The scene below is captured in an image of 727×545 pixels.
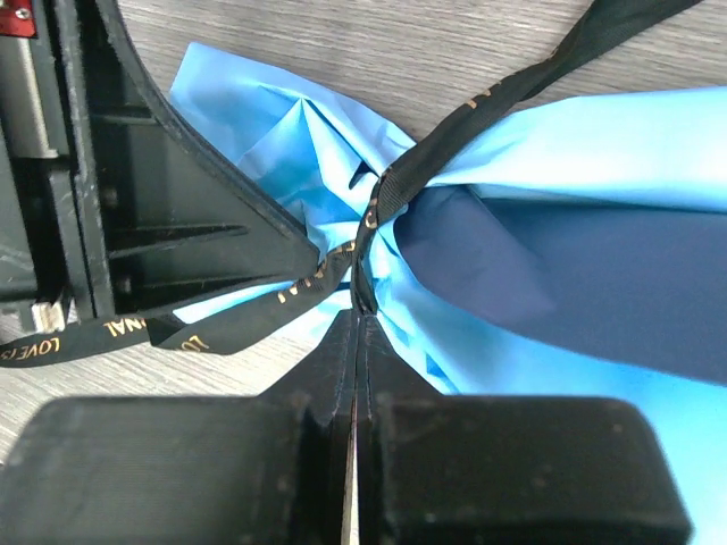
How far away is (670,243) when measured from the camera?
0.128m

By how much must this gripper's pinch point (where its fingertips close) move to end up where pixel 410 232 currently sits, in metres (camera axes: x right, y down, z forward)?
(0.019, -0.032, 0.011)

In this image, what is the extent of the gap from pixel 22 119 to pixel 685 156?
0.599 ft

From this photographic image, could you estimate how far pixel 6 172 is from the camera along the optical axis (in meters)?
0.106

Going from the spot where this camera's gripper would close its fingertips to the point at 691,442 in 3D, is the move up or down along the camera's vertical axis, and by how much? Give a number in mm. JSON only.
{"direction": "down", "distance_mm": 41}

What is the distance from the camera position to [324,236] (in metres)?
0.183

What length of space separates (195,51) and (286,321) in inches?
5.26

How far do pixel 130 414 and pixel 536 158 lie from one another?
0.474 feet

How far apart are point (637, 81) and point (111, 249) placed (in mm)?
205

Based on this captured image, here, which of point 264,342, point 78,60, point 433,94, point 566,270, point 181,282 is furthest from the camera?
point 264,342

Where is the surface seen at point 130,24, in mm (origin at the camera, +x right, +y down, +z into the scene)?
(-134, -141, 250)

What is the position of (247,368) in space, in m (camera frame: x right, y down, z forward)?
(-0.067, 0.054, 0.251)

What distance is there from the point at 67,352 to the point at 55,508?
315 mm

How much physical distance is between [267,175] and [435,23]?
0.339 feet

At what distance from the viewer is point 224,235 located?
156mm

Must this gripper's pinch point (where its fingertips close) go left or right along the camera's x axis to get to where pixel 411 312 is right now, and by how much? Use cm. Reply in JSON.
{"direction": "right", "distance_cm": 2.0}

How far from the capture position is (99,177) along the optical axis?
12.9cm

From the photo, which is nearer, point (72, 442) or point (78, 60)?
point (72, 442)

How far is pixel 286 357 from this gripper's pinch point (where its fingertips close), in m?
0.105

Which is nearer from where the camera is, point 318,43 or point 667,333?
point 667,333

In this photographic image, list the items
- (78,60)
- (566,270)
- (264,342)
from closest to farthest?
(78,60) → (566,270) → (264,342)

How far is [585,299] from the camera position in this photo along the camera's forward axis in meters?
0.126

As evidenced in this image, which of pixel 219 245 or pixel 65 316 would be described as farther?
pixel 219 245

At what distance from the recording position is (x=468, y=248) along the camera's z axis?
146mm

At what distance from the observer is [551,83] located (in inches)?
7.35

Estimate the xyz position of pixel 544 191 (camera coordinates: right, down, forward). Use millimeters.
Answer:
(60, -27, 149)

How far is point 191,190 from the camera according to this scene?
0.146 m
